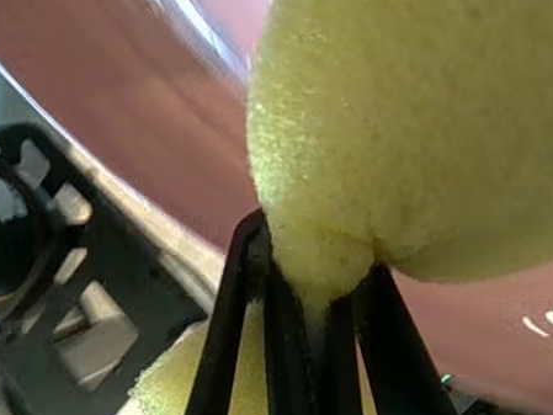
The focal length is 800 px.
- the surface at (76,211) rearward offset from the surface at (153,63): 15.9 in
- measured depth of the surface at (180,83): 7.0 in
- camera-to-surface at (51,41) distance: 6.6 in
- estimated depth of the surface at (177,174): 7.2 in
